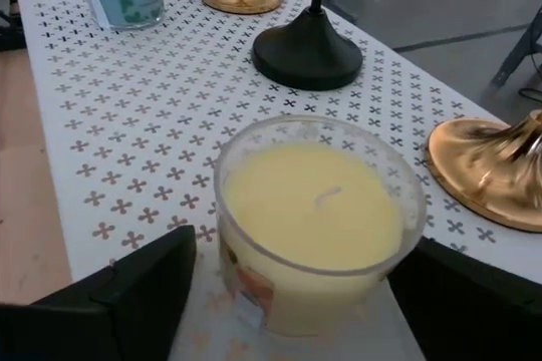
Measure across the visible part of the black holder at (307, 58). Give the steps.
Real size ≈ 4.7 cm
Edge pixels: (275, 82), (338, 32)
Apparent size = √((338 − 275)² + (82 − 32)²) = 80 px
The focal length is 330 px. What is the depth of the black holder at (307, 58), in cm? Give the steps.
Distance = focal length × real size ÷ apparent size = 330 × 4.7 ÷ 80 = 19.4 cm
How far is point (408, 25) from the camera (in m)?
2.660
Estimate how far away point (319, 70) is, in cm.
17.8
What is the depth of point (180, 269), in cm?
9.0
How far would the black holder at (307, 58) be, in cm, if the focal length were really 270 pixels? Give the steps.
Distance = focal length × real size ÷ apparent size = 270 × 4.7 ÷ 80 = 15.9 cm
